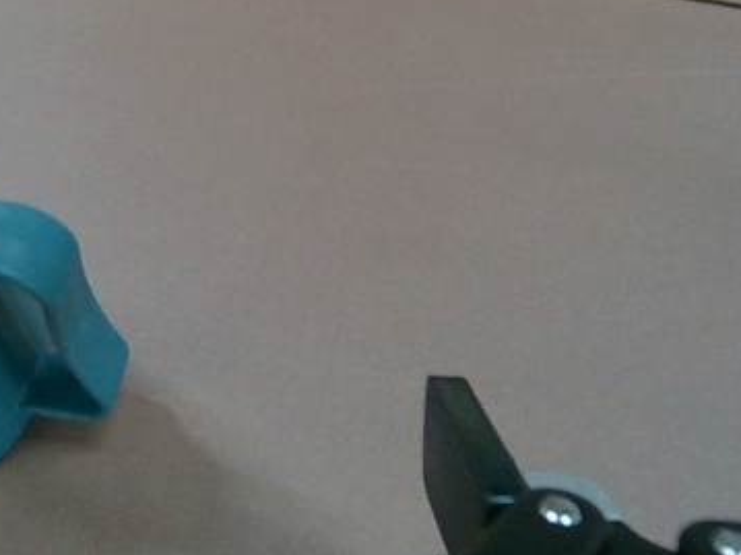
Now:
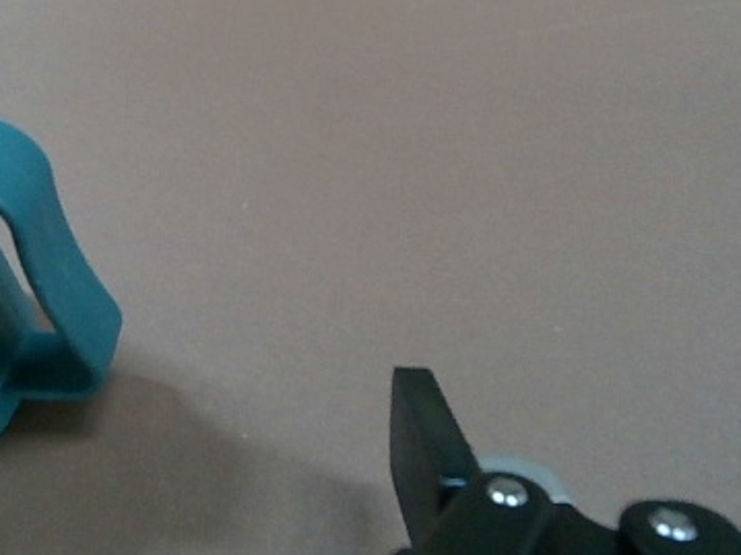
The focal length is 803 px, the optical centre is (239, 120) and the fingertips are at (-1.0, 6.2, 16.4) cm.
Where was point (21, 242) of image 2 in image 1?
[51, 316]
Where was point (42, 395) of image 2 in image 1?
[53, 413]
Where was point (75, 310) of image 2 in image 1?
[90, 357]
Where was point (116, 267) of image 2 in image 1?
[118, 289]
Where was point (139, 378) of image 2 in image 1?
[138, 398]
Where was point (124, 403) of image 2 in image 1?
[124, 421]
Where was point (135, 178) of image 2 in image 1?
[141, 196]
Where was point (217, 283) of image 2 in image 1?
[212, 312]
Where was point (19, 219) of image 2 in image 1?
[51, 300]
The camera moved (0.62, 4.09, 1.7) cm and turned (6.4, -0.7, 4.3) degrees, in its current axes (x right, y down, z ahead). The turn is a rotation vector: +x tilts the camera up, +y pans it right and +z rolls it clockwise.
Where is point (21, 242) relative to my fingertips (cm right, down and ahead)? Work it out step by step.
Same point in image 1: (51, 316)
Lens distortion: small
With the camera's turn undone = (51, 316) rotated by (-6.4, 0.7, -4.3) degrees = (74, 427)
Disparity in y = 427 - 242 = 185 px
Pixels from centre = 427 - 120 = 307 px
Depth = (focal length · move down - pixels from centre · move ahead) / disparity = (803 · 4.09 - 307 · 1.7) / 185 = (3284.27 - 521.9) / 185 = 2762.37 / 185 = 14.9 cm
Right of the camera = (x - centre x) · depth / focal length = (21 - 239) · 14.9 / 803 = -4.0 cm
Down from the camera = (y - centre y) · depth / focal length = (242 - 120) · 14.9 / 803 = 2.3 cm
From the fingertips = (right, down, depth) - fingertips = (-4.0, 2.3, 14.9) - (-1.0, 6.2, 16.4) = (-3.0, -3.9, -1.5) cm
Between the fingers? no
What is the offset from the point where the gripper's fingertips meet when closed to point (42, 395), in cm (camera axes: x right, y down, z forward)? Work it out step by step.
Same point in image 1: (53, 413)
Lens distortion: small
With the camera's turn undone = (53, 413) rotated by (-6.4, 0.7, -4.3) degrees = (81, 532)
Disparity in y = 532 - 395 = 137 px
Pixels from centre = 532 - 120 = 412 px
Depth = (focal length · move down - pixels from centre · move ahead) / disparity = (803 · 4.09 - 412 · 1.7) / 137 = (3284.27 - 700.4) / 137 = 2583.87 / 137 = 18.9 cm
Right of the camera = (x - centre x) · depth / focal length = (42 - 239) · 18.9 / 803 = -4.6 cm
Down from the camera = (y - centre y) · depth / focal length = (395 - 120) · 18.9 / 803 = 6.5 cm
From the fingertips = (right, down, depth) - fingertips = (-4.6, 6.5, 18.9) - (-1.0, 6.2, 16.4) = (-3.6, 0.3, 2.5) cm
Between the fingers? no
